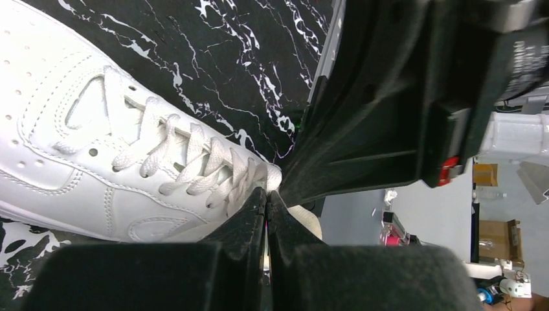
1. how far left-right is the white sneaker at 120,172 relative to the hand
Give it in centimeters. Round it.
7 left
